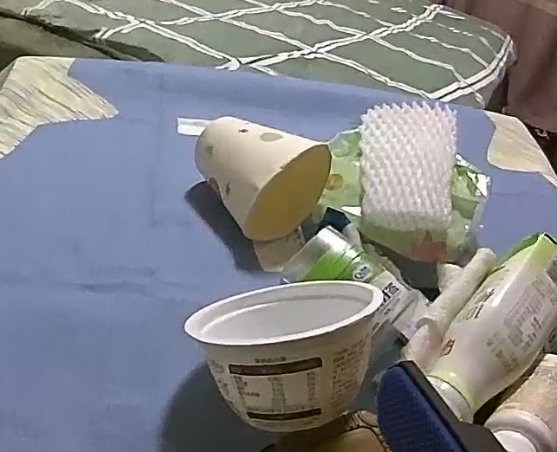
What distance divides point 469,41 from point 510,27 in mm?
1232

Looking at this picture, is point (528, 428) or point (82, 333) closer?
point (528, 428)

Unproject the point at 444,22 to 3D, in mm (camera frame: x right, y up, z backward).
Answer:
(697, 790, -1953)

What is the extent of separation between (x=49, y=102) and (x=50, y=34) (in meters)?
0.913

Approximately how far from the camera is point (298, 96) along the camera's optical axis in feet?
1.830

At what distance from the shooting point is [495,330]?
0.905ft

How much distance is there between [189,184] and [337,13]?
1.497m

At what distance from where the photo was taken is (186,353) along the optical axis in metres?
0.291

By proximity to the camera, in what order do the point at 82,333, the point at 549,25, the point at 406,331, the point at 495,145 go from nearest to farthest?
1. the point at 82,333
2. the point at 406,331
3. the point at 495,145
4. the point at 549,25

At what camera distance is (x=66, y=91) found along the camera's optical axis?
48.9 centimetres

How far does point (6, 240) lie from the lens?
0.327 m

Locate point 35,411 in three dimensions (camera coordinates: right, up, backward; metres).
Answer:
(-0.118, -0.095, -0.237)

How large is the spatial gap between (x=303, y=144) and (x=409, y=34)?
148.3 centimetres

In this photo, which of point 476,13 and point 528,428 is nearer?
point 528,428

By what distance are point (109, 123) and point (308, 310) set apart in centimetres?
30.9

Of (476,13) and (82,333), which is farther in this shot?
(476,13)

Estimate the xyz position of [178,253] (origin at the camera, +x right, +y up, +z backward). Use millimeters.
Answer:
(-67, -18, -354)

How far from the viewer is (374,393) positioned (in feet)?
0.978

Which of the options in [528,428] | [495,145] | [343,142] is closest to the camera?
[528,428]

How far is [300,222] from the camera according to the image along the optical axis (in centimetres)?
39.3

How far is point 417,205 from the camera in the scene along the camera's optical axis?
36.6 cm

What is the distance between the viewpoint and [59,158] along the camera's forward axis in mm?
414

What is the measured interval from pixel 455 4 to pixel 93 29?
7.769 feet
